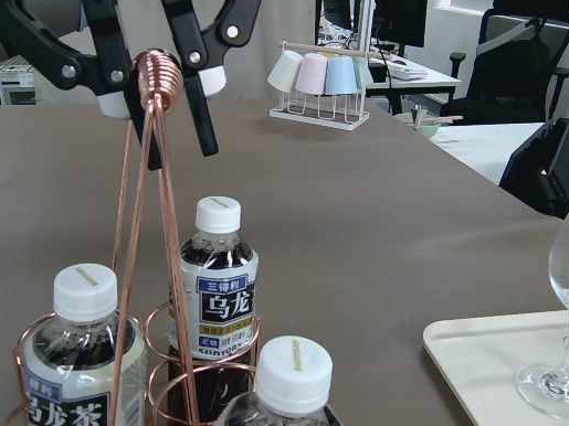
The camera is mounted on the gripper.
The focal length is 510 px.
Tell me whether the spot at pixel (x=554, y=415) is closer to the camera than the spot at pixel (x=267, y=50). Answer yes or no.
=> yes
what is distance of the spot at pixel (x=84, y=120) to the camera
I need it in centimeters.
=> About 122.5 centimetres.
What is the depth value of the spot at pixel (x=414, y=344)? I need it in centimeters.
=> 54.9 centimetres from the camera.
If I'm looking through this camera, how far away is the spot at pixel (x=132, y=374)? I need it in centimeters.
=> Somewhere near 27.7 centimetres.
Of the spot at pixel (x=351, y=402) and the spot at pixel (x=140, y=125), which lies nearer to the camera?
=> Pretty sure it's the spot at pixel (x=140, y=125).
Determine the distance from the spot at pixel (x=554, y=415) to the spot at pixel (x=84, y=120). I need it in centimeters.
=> Best guess: 112.6 centimetres.
